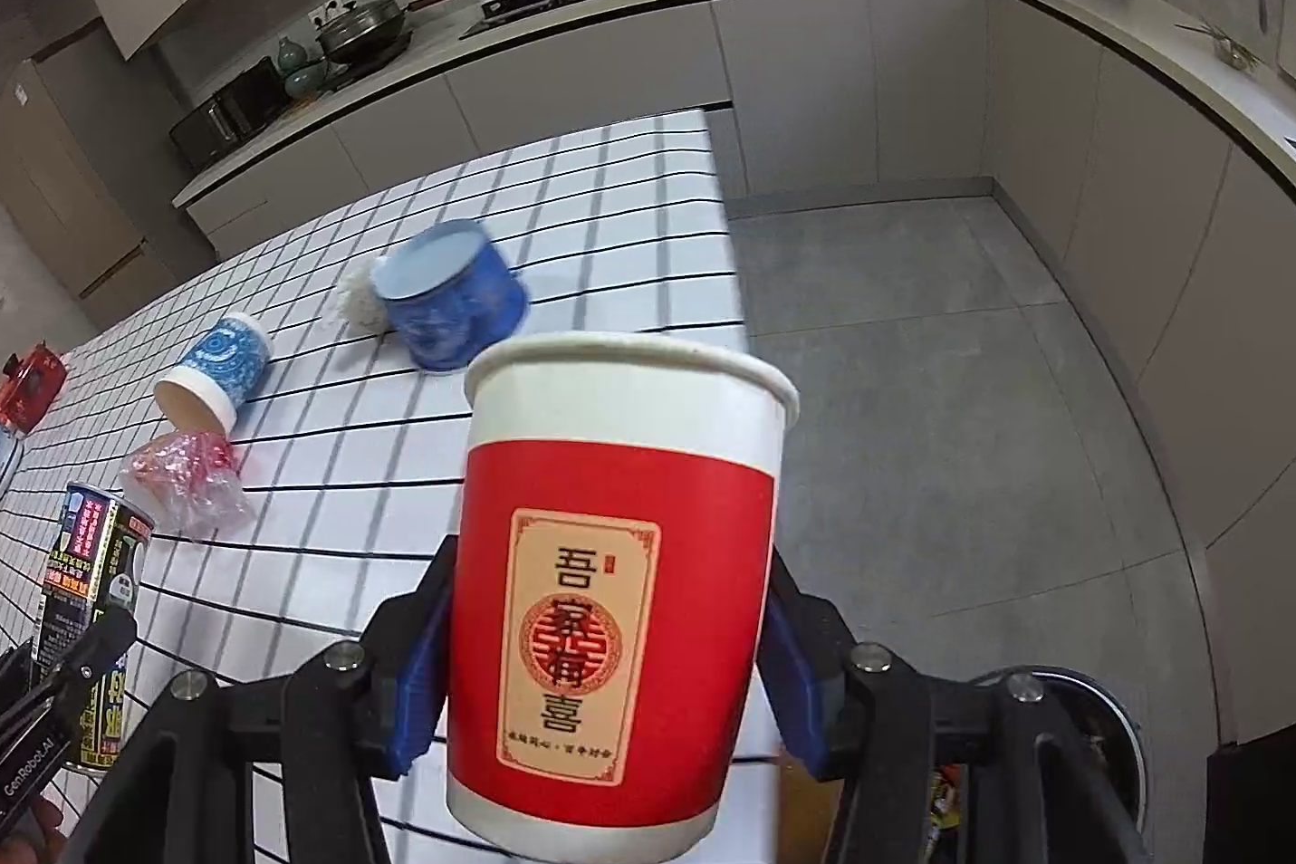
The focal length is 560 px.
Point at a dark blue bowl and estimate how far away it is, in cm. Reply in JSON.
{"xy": [454, 302], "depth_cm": 27.3}
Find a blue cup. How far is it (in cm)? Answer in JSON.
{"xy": [214, 374], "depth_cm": 30.5}
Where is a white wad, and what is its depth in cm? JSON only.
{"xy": [359, 306], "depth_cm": 31.6}
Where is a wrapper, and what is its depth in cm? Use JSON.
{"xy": [187, 478], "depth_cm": 25.5}
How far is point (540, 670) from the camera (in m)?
0.074
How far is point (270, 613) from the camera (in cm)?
23.1
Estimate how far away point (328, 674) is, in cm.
6.9
